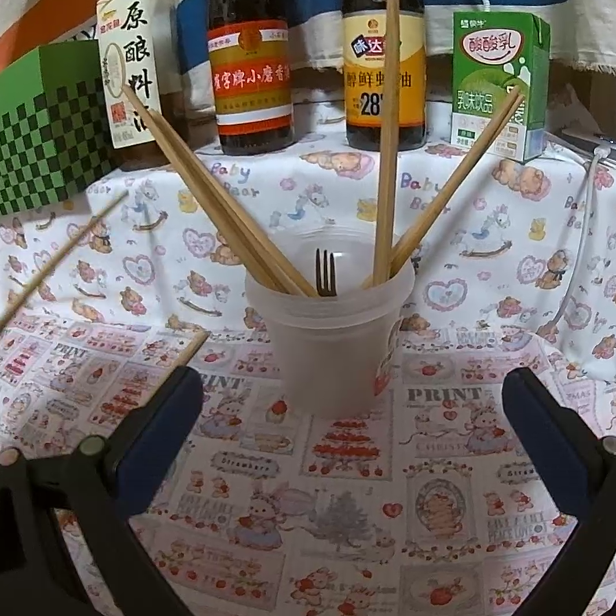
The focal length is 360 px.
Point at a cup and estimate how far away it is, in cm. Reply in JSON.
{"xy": [334, 344], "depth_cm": 17.8}
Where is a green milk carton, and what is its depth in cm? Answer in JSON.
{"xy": [499, 49], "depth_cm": 19.5}
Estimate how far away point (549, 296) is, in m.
0.28
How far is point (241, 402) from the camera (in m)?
0.23
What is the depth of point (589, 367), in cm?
32.3
